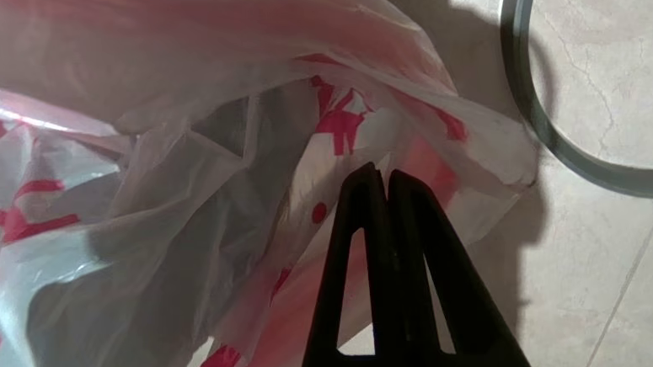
- Is it more than 80 cm from the camera to the spot at (635, 235)? Answer yes or no.
- no
- need distance the spot at (570, 56) to the spot at (529, 8)
[cm]
- 4.4 cm
- What depth would a depth sensor at the camera report for the spot at (599, 50), in cm?
- 34.9 cm
- What's the depth to the spot at (529, 8), in cm?
- 33.8 cm
- What's the straight distance from the spot at (635, 235) over to the spot at (587, 172), in cm?
- 7.6 cm
- how much farther is the spot at (632, 240) compared to the spot at (443, 16)
[cm]
- 7.3 cm
- The spot at (443, 16) from the spot at (632, 240), distance, in cm?
- 23.6 cm
